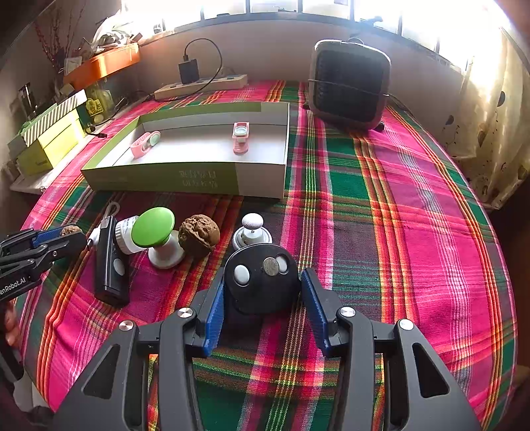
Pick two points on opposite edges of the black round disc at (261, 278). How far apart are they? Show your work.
True size ~ 4.1 cm
Opposite edges: (254, 244), (269, 313)
Size in the image = sqrt((269 - 254)**2 + (313 - 244)**2) = 71 px
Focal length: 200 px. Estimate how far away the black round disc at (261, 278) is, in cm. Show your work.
Depth = focal length * true size / size in the image = 200 * 4.1 / 71 = 11.5 cm
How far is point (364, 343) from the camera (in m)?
0.06
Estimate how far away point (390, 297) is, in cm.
11.4
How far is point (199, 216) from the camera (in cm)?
13.5
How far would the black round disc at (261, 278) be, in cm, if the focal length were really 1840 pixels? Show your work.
Depth = focal length * true size / size in the image = 1840 * 4.1 / 71 = 106.3 cm
